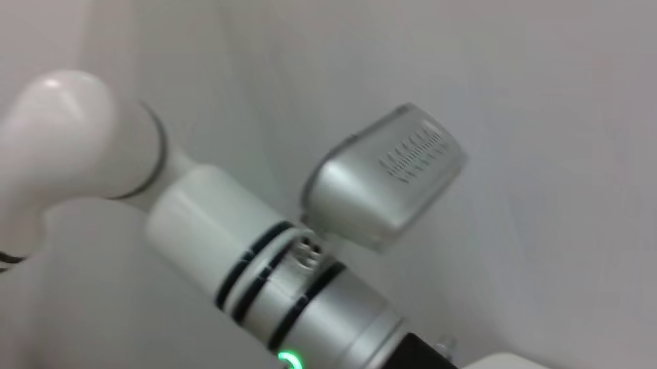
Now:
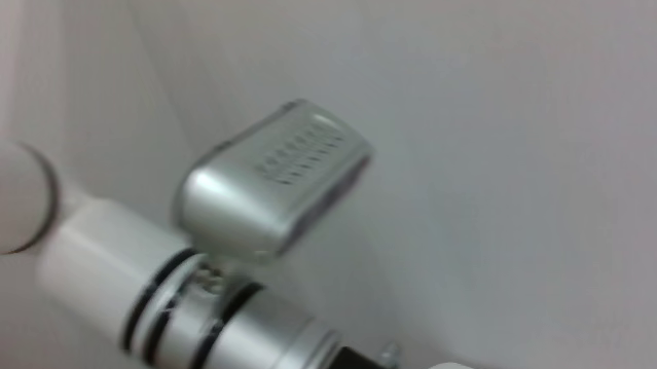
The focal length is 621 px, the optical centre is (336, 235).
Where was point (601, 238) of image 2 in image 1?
out of view
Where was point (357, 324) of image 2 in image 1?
[411, 305]
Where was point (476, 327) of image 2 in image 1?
[540, 320]
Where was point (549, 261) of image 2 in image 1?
[632, 261]
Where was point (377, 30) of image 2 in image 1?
[466, 4]
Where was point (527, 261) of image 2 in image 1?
[607, 258]
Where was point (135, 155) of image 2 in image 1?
[198, 118]
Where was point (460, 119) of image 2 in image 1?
[549, 104]
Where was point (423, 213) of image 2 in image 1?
[495, 199]
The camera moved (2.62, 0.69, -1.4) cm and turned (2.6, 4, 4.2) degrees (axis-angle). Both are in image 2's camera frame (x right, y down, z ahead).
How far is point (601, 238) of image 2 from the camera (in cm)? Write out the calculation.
Match in image 1: out of view, so can't triangulate
Depth ≈ 54.5 cm
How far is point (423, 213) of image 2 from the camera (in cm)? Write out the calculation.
Match in image 1: (495, 199)
Lens distortion: small
Without the rotation = (495, 199) rotated by (-2.6, -4, -4.2) degrees = (447, 218)
Parallax in x = 447 - 423 = 24 px
Pixels from centre = 447 - 336 = 111 px
Depth = (focal length × move right - pixels from centre × move ahead) / parallax = (621 × 2.62 - 111 × (-1.4)) / 24 = (1627.02 - (-155.4)) / 24 = 1782.42 / 24 = 74.3 cm
